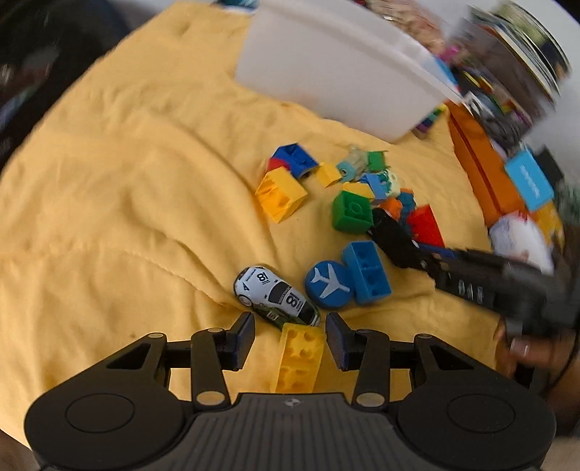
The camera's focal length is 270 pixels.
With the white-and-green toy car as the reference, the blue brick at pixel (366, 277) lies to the right in the picture.
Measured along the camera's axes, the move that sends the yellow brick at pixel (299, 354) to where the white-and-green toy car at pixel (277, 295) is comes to 0.5 inches left, 1.3 inches up and 0.9 inches forward.
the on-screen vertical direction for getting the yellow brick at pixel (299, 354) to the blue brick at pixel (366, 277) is up
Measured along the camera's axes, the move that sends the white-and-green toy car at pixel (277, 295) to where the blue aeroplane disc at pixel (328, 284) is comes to 1.4 inches right, 0.2 inches up and 1.2 inches forward.
